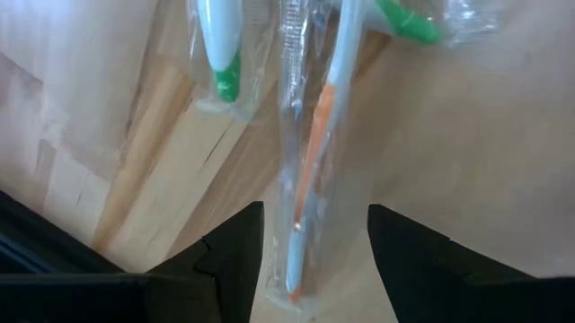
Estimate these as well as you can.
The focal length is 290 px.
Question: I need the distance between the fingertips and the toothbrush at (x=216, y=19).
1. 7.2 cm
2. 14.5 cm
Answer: 1

